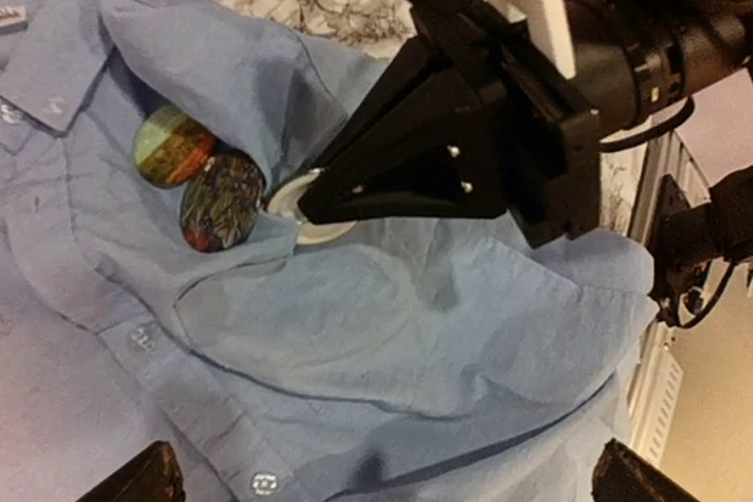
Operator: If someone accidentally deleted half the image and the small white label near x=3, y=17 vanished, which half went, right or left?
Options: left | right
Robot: left
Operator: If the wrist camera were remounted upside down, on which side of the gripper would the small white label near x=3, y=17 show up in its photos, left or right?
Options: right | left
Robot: right
